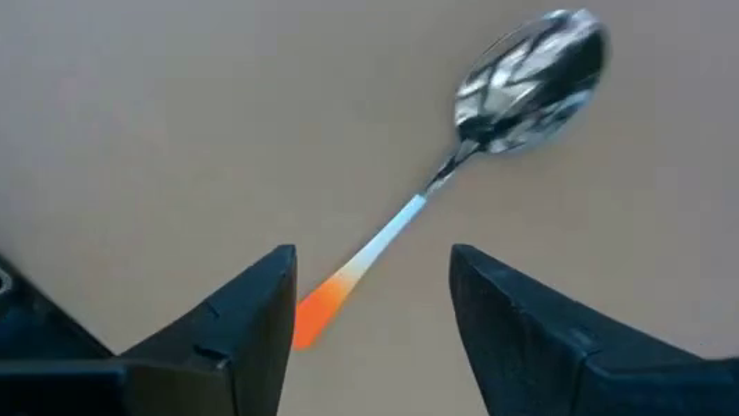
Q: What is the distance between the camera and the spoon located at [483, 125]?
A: 163 mm
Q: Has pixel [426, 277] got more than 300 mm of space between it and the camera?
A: nope
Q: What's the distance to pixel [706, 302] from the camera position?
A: 176 mm
